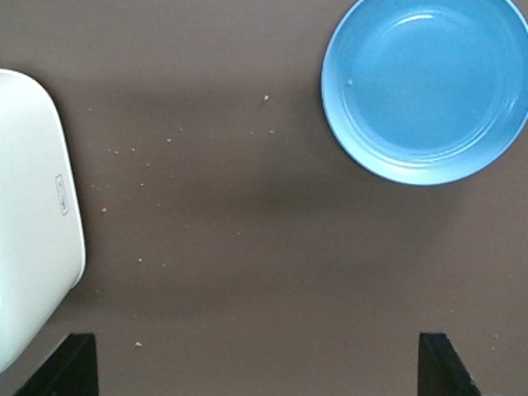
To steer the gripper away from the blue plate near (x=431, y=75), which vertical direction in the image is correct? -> down
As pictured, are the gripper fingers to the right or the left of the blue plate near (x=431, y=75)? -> left
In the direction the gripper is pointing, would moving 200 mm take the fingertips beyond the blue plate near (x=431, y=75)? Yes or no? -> No.
